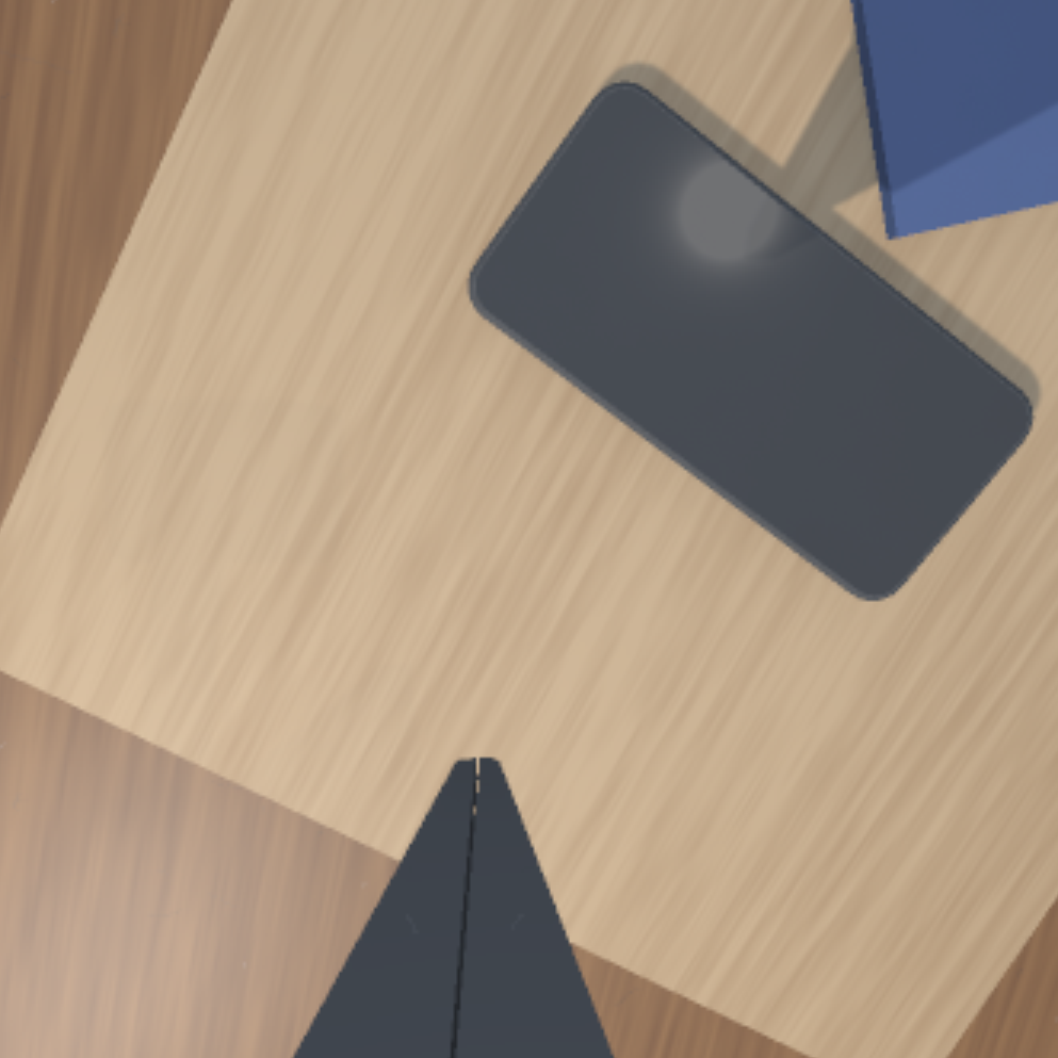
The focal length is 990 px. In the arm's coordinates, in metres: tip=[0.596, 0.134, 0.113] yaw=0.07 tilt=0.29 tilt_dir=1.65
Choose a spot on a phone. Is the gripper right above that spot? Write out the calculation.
Phone: pixel (746, 343)
Where the gripper would land: (502, 588)
Gap right in the image ≈ 0.064 m
Gap up in the image ≈ 0.066 m
Image right, in the arm's axes = (cos(yaw), sin(yaw)) = (cos(0.07), sin(0.07)) = (0.998, 0.070)
Image up, in the arm's axes = (-sin(yaw), cos(yaw)) = (-0.070, 0.998)
Move = gap right × image right + gap up × image up = 0.064 × (0.998, 0.070) + 0.066 × (-0.070, 0.998) = (0.059, 0.070) m
Target = tip + move = (0.596, 0.134) + (0.059, 0.070) = (0.655, 0.204) m
Length of the move = √(0.059² + 0.070²) = 0.092 m
Lined up (within 0.02 m)? 0.092 ≥ 0.02, so no
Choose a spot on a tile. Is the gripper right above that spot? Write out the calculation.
Tile: pixel (1014, 52)
Where the gripper would land: (502, 588)
Gap right in the image ≈ 0.126 m
Gap up in the image ≈ 0.136 m
Image right, in the arm's axes = (cos(yaw), sin(yaw)) = (cos(0.07), sin(0.07)) = (0.998, 0.070)
Image up, in the arm's axes = (-sin(yaw), cos(yaw)) = (-0.070, 0.998)
Move = gap right × image right + gap up × image up = 0.126 × (0.998, 0.070) + 0.136 × (-0.070, 0.998) = (0.116, 0.145) m
Target = tip + move = (0.596, 0.134) + (0.116, 0.145) = (0.712, 0.279) m
Length of the move = √(0.116² + 0.145²) = 0.186 m
Lined up (within 0.02 m)? 0.186 ≥ 0.02, so no
